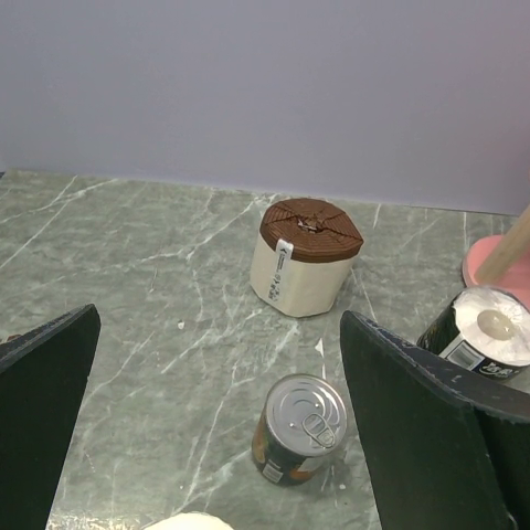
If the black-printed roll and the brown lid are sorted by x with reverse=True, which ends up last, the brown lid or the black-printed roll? the brown lid
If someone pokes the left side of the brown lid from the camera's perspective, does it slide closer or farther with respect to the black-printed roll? closer
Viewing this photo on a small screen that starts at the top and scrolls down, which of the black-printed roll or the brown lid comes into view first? the brown lid
